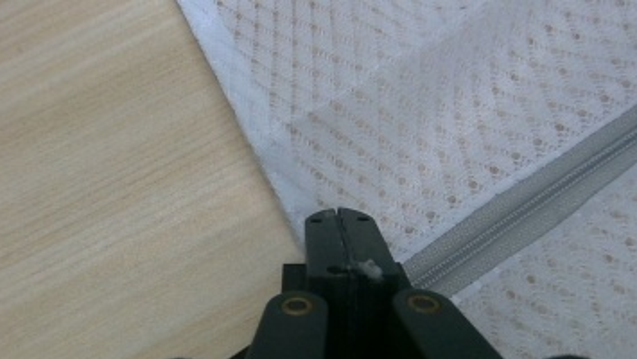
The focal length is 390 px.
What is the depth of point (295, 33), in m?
0.126
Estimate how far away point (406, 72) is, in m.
0.122
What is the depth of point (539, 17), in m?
0.129
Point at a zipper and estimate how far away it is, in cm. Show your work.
Location: (544, 192)
Edges: (541, 167), (572, 213)
Size in the image = √((572 - 541)² + (213 - 167)²) = 55 px
Real size ≈ 1.6 cm
Depth = focal length × real size / size in the image = 390 × 1.6 / 55 = 11.3 cm
